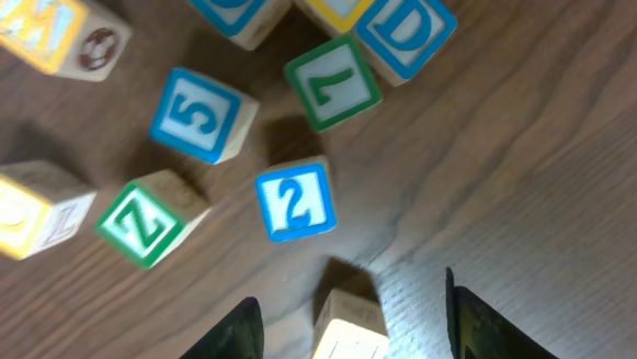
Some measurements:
### Where should a robot be, left or right of the cube at (157, 212), to pull it away from the side edge of the picture it's nearest?
(a) right
(b) left
(a) right

### If rows were numbered upward starting from the bottom edge, which of the yellow-edged block at (352, 340) or the cube at (157, 212) would be in a lower-numbered row?
(a) the cube
(b) the yellow-edged block
(b) the yellow-edged block

### If you walked around to the far side and faced the camera, would the yellow-edged block at (352, 340) be on your right or left relative to the cube at (157, 212)?
(a) left
(b) right
(a) left

### Which of the cube at (157, 212) or the yellow-edged block at (352, 340) would a wiper moving upward from the image's bottom border reach sooner?
(a) the cube
(b) the yellow-edged block
(b) the yellow-edged block

